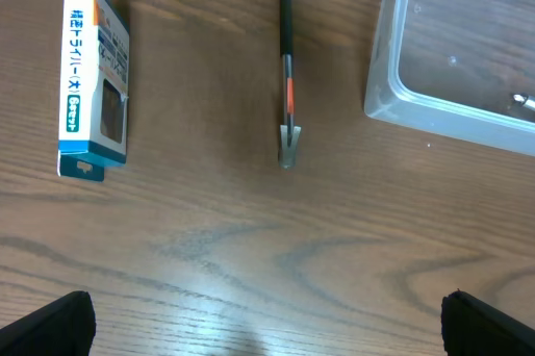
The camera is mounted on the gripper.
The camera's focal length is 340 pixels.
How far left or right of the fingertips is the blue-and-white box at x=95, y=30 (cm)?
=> Left: 13.8 centimeters
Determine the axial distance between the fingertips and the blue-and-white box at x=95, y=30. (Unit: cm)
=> About 20.3 centimeters
